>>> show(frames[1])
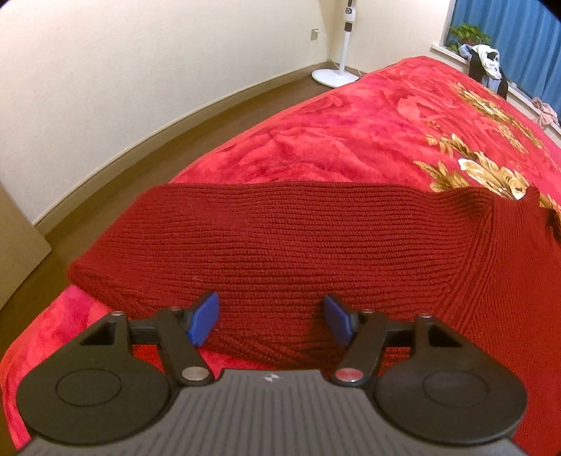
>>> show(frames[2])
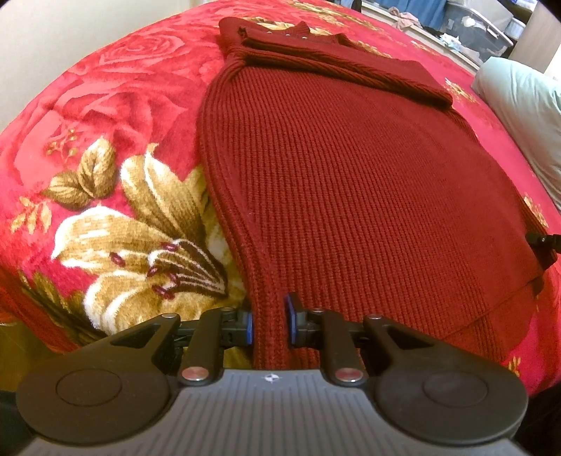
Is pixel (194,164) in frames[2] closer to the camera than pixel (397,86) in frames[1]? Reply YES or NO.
YES

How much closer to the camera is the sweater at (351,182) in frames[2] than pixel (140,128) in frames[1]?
67.0 cm

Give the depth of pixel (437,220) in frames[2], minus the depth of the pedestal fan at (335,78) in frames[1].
-128.8 cm

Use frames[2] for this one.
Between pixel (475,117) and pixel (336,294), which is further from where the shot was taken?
Pixel (475,117)

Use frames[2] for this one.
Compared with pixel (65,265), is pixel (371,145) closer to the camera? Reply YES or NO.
NO

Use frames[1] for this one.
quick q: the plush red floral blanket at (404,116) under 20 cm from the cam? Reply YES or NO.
NO

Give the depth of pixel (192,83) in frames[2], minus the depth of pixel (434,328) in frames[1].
18.4 cm

